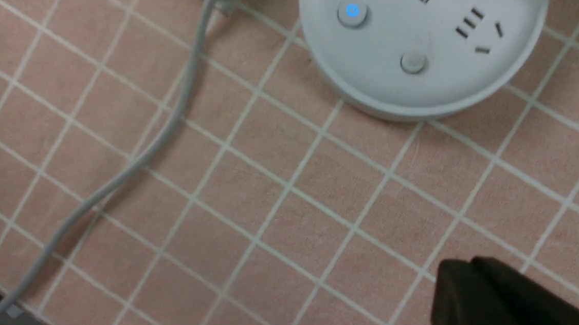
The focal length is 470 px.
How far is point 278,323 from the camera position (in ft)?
0.930

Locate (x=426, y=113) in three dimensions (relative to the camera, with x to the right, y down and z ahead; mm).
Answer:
(75, -27, 254)

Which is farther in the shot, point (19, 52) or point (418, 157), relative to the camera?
point (19, 52)

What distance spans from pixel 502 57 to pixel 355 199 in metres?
0.112

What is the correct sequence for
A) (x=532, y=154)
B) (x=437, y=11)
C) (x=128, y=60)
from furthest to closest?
(x=128, y=60), (x=532, y=154), (x=437, y=11)

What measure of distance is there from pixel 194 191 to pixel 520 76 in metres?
0.207

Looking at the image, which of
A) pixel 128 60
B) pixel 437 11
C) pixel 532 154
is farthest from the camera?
pixel 128 60

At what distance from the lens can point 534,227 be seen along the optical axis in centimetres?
27.2

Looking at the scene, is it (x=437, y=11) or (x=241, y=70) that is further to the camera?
(x=241, y=70)

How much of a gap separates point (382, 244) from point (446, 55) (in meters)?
0.114

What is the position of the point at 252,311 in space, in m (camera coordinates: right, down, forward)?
(-0.023, 0.092, 0.285)

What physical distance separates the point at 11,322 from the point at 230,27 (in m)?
0.234

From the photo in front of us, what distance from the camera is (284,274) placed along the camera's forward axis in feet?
0.933

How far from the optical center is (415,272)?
0.909ft

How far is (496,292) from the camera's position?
0.306ft

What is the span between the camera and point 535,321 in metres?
0.085

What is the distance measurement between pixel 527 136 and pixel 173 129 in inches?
8.41

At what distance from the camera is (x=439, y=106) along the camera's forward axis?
25.3 centimetres

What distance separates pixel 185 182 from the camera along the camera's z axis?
29.2 centimetres

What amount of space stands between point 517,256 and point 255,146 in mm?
169

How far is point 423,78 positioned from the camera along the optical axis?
25.0 cm

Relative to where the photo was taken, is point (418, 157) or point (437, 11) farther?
point (418, 157)

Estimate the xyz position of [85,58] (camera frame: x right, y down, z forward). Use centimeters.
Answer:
(-12.9, -6.6, 30.1)
